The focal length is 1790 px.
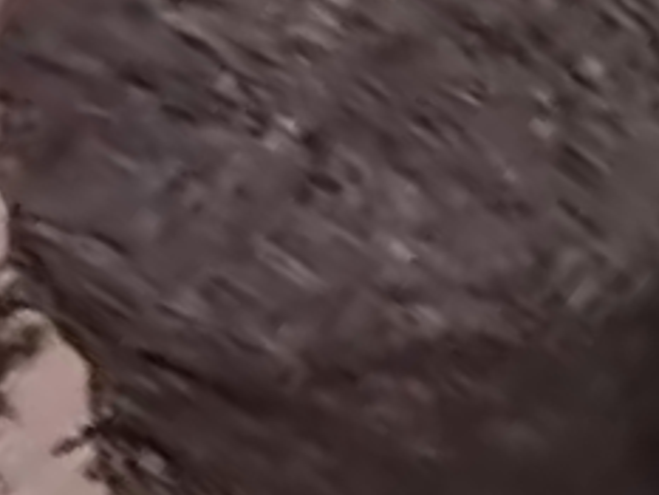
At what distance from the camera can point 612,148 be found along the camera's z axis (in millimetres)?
471

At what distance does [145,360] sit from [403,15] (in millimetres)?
120

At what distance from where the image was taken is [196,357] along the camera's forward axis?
47.3 cm

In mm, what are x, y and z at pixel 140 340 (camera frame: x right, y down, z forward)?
(-50, 25, 477)

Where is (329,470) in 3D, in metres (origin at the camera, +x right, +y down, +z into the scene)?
(0.000, 0.064, 0.513)

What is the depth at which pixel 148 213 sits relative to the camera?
0.47 m

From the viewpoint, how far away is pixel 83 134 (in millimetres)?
479

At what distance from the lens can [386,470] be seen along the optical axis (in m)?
0.51

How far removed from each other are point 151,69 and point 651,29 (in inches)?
5.52

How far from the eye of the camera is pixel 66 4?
0.50 meters

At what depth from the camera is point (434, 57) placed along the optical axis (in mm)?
494

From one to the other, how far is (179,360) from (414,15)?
4.61 inches

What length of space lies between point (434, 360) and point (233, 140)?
8.2 cm

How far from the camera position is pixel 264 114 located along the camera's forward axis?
0.48 m

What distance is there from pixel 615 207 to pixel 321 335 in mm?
85

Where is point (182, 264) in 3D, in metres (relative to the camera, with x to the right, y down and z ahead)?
(-0.038, 0.004, 0.461)

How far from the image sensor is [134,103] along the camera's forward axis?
0.49 metres

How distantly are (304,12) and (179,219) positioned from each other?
7.7cm
